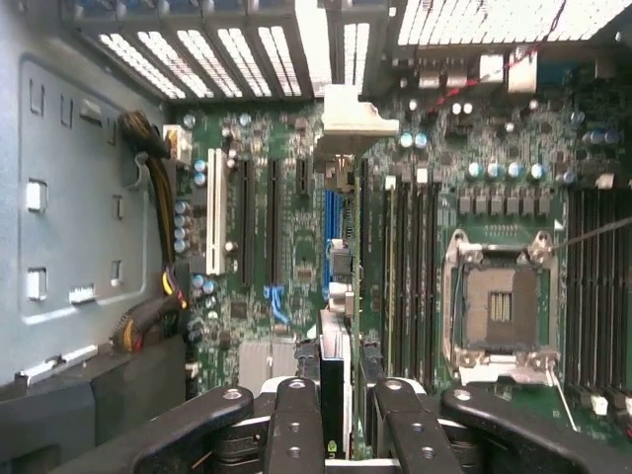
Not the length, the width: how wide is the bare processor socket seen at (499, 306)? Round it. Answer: About 8 cm
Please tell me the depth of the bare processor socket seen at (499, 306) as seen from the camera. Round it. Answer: About 26 cm
